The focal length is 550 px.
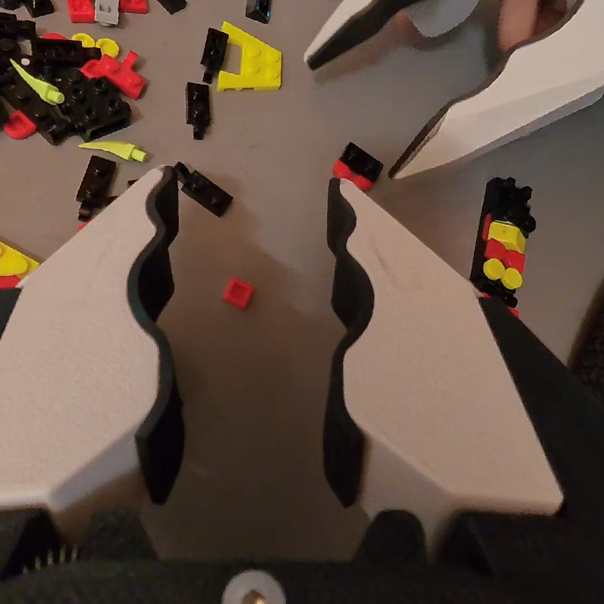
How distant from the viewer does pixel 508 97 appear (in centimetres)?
15.8

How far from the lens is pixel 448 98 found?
0.239 m

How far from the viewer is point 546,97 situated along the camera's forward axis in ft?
0.512

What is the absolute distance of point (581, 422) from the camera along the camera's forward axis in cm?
7.7

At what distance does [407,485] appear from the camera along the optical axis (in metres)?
0.072

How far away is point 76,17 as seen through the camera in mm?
173

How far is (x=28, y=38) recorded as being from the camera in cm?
16.5

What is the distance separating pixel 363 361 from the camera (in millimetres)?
83

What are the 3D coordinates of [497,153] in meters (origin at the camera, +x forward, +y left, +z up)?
(0.241, -0.085, 0.068)

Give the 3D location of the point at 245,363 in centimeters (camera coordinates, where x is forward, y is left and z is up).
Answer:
(17.0, 1.8, -1.7)

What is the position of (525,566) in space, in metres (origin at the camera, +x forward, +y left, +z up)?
(0.063, -0.023, -0.027)

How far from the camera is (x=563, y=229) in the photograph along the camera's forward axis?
244 millimetres
